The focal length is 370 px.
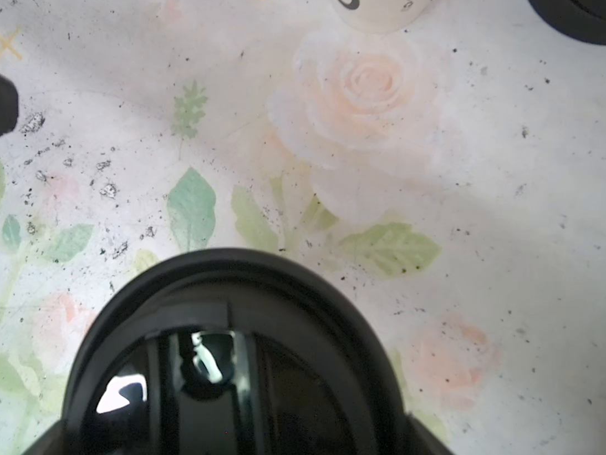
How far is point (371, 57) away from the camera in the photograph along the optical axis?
0.229 metres

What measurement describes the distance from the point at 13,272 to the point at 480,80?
0.296m

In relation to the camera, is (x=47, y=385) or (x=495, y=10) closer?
(x=47, y=385)

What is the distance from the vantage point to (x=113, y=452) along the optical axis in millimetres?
80

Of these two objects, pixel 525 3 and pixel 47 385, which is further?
pixel 525 3

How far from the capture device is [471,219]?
0.223 metres

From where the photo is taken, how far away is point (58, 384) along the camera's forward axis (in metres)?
0.197

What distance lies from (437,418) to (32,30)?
328 mm

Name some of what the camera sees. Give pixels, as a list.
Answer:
- black domed lid (232, 311)

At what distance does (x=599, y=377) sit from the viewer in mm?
220

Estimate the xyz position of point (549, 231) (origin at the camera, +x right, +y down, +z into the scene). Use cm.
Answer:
(12.7, 0.1, 22.5)

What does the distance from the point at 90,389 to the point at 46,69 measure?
8.80 inches

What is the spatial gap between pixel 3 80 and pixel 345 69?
17.6 cm

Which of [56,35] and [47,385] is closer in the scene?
[47,385]

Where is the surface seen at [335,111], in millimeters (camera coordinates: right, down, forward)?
(17, -64, 225)

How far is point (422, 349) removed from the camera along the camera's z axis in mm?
214

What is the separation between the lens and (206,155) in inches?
8.55

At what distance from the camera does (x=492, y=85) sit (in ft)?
0.759
